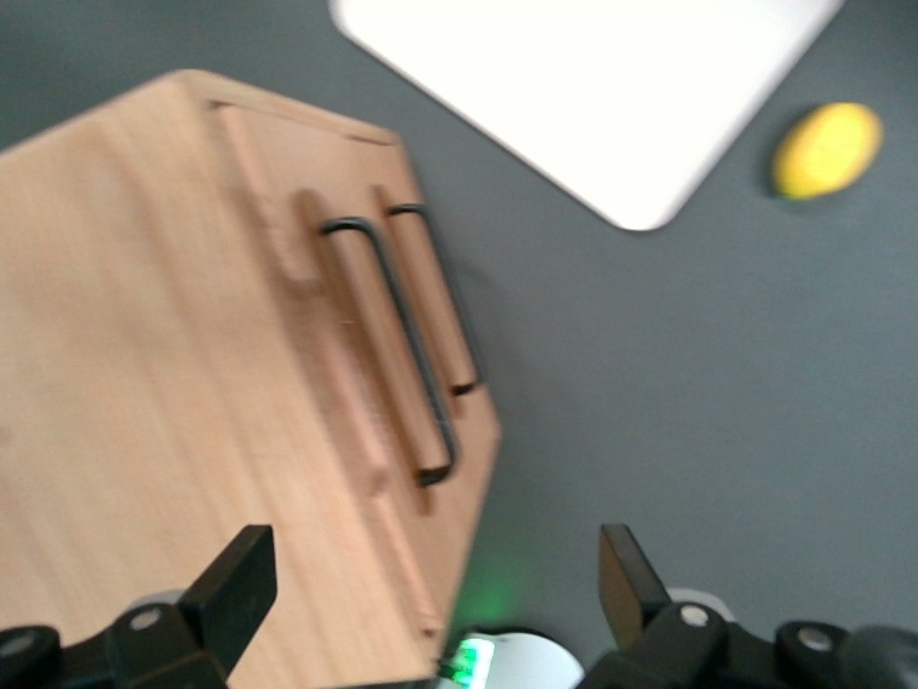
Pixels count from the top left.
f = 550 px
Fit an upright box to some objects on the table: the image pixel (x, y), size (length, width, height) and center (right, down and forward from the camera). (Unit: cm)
1. yellow lemon: [832, 145]; [9.7, 6.5, 4.0]; [31.6, -16.9, 46.8] cm

